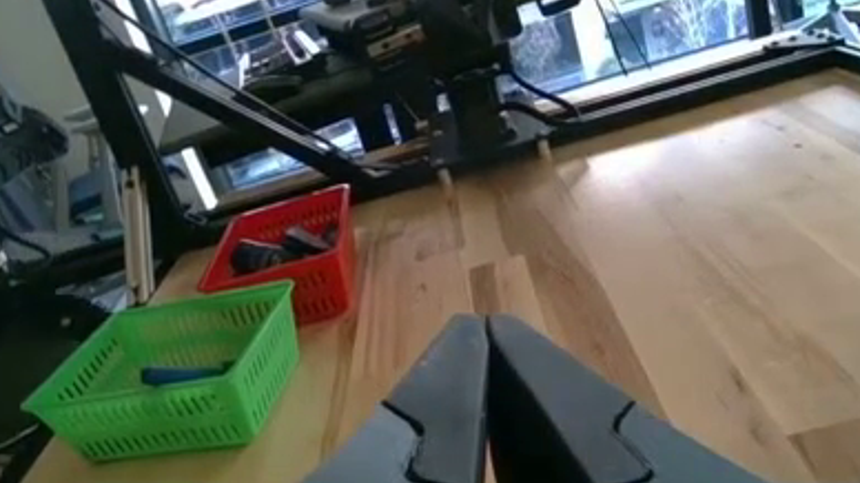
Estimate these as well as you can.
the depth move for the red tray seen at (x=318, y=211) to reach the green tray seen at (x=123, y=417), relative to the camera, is closer
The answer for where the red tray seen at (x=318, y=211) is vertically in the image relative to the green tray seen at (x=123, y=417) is up.
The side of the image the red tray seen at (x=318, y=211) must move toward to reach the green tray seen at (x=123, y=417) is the left.
